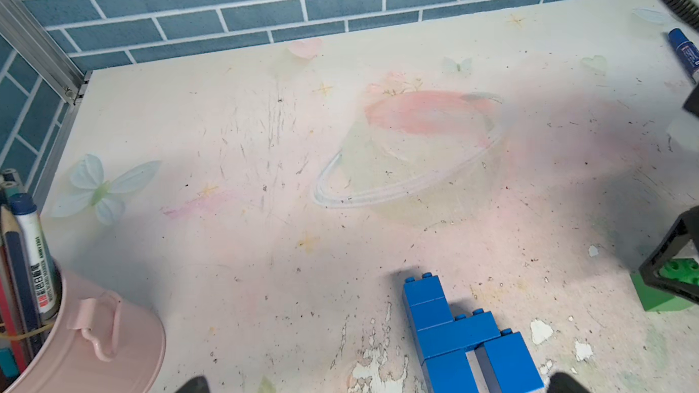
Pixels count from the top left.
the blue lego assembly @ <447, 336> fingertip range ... 193 mm
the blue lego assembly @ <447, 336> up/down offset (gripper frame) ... 134 mm down
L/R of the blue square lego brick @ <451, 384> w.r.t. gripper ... right
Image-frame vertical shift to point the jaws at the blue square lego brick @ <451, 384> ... down
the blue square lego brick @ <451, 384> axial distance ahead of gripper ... 101 mm
